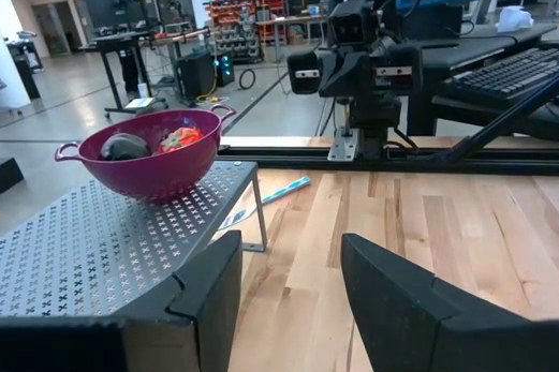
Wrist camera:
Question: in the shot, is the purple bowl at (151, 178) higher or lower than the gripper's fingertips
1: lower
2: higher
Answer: 2

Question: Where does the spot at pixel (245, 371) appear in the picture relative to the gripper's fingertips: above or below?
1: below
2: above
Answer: 1

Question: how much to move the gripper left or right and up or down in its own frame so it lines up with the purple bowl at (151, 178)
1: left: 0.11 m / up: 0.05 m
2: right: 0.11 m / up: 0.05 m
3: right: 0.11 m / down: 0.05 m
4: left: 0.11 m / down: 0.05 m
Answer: 4

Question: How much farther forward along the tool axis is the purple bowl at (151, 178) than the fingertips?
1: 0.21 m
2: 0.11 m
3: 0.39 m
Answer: 1

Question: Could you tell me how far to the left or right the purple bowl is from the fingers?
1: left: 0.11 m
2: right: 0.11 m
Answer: 1

